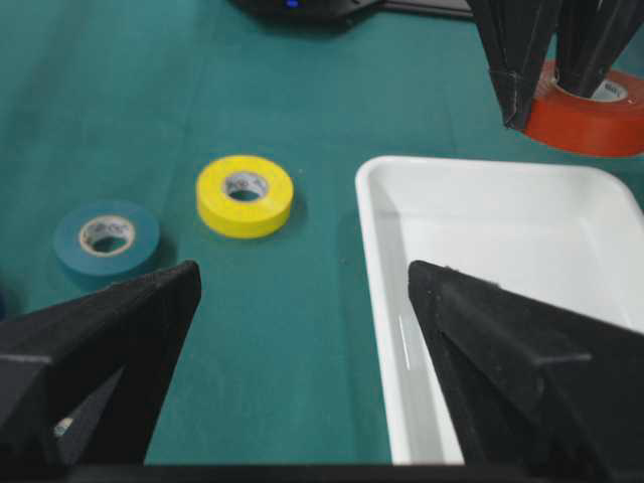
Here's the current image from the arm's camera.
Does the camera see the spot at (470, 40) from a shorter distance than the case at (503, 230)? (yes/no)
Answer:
No.
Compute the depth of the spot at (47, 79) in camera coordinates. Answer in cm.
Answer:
Approximately 58.0cm.
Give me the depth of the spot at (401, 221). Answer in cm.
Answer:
Approximately 51.5cm.
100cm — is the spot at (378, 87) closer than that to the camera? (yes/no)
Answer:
Yes.
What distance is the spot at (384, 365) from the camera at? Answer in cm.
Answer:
Approximately 37.6cm.
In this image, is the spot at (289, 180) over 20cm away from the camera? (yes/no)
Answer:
Yes.
